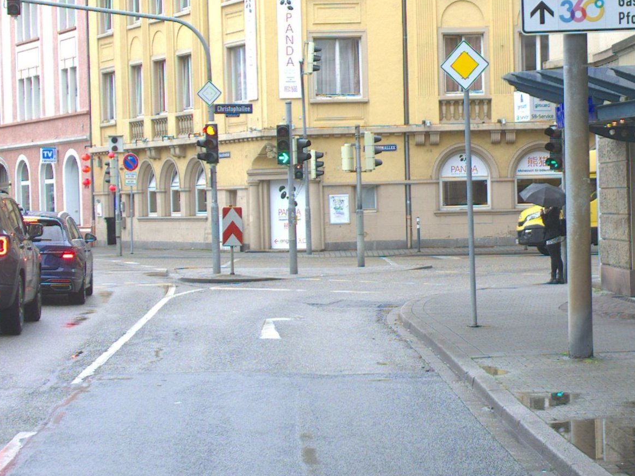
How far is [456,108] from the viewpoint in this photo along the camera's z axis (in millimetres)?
57018

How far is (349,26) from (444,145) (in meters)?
4.67

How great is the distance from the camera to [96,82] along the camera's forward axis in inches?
2873

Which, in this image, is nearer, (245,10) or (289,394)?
(289,394)

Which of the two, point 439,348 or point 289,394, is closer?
point 289,394

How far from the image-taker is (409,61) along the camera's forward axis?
57.1m

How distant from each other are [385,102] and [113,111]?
55.8ft

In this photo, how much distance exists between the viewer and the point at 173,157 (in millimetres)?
65917

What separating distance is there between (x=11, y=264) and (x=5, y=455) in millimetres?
9656

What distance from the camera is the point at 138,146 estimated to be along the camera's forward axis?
59.0 m

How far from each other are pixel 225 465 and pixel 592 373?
5.85 m

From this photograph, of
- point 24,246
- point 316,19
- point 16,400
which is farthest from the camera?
point 316,19

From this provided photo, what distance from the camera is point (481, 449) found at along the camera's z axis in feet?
39.9

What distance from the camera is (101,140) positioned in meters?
72.8

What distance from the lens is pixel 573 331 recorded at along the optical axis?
20.5 metres

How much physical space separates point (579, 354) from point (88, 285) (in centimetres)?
1198

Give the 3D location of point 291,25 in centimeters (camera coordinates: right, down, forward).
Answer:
(-81, -646, 5704)

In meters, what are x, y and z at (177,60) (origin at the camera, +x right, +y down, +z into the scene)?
(-4.88, -6.18, 65.15)

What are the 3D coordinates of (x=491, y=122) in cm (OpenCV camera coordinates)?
(534, -352, 5698)

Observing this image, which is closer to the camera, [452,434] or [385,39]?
[452,434]

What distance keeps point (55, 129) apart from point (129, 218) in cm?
909

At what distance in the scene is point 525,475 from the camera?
36.2 feet

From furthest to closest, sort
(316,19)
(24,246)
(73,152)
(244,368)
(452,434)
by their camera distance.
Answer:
(73,152), (316,19), (24,246), (244,368), (452,434)
